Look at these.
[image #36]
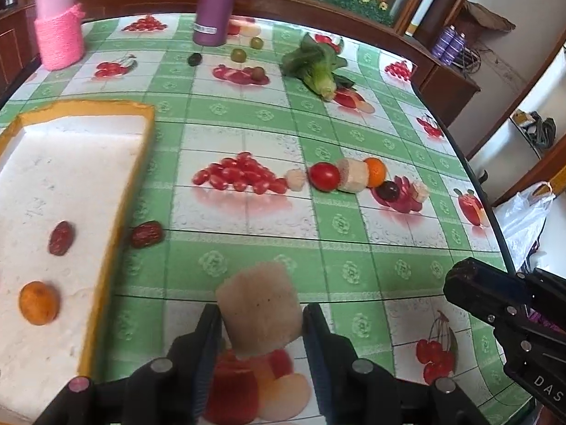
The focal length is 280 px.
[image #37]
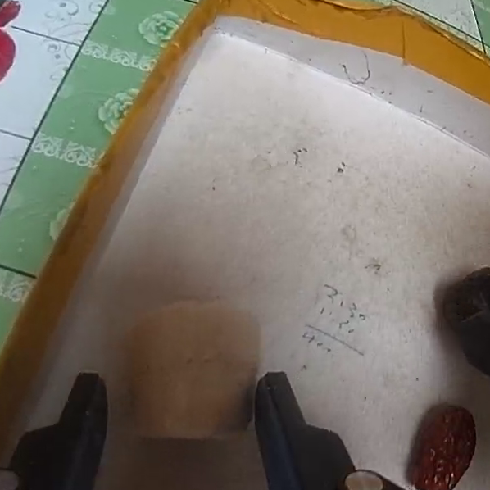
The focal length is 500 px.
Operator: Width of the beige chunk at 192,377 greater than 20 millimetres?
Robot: yes
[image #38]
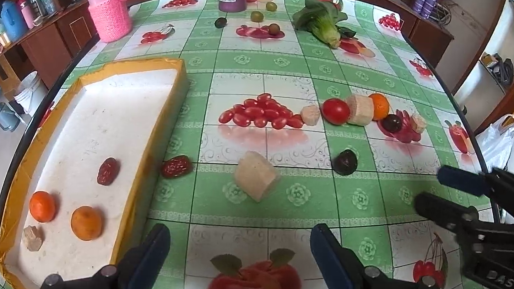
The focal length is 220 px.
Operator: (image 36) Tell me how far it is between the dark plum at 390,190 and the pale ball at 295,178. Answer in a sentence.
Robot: The dark plum at 390,190 and the pale ball at 295,178 are 118 millimetres apart.
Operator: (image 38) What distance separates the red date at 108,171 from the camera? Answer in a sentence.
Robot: Along the camera's viewing axis, the red date at 108,171 is 189 millimetres out.
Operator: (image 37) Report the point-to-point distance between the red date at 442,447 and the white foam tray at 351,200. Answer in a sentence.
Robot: In the real scene, the red date at 442,447 and the white foam tray at 351,200 are separated by 91 millimetres, point to point.
